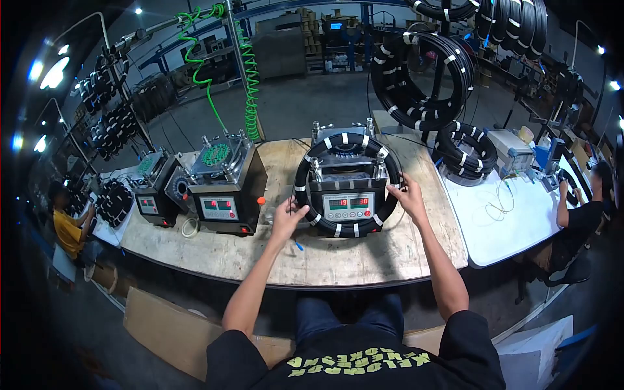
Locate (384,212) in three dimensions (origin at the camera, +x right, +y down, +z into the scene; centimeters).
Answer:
(17.3, 9.0, 56.8)

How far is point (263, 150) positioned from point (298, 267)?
0.655 metres

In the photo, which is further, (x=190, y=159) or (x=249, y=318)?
(x=190, y=159)

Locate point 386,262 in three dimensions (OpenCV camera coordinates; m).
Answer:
(0.202, 0.268, 0.603)

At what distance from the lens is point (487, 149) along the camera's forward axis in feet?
2.501

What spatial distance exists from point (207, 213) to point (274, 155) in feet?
1.550

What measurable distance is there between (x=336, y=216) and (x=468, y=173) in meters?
0.626

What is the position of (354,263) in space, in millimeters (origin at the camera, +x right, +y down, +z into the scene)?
(95, 267, 614)

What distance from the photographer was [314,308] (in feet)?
2.050

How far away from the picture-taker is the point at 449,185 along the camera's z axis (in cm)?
81.1

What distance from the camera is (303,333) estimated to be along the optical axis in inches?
19.94

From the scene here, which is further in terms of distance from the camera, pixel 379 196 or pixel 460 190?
pixel 460 190

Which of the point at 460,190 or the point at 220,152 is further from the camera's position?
the point at 460,190

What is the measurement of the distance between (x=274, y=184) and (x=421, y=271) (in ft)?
2.265

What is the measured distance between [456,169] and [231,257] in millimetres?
1013

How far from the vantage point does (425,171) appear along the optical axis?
834 millimetres

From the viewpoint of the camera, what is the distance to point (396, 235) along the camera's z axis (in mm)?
658

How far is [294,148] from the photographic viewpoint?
102.0 cm

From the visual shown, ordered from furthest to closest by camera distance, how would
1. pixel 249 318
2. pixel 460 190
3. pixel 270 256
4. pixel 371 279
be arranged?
pixel 460 190 → pixel 371 279 → pixel 270 256 → pixel 249 318

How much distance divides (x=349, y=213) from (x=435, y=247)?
277 millimetres

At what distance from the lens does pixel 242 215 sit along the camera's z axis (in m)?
0.625

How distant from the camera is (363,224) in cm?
57.6

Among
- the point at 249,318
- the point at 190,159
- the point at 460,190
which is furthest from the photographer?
the point at 190,159
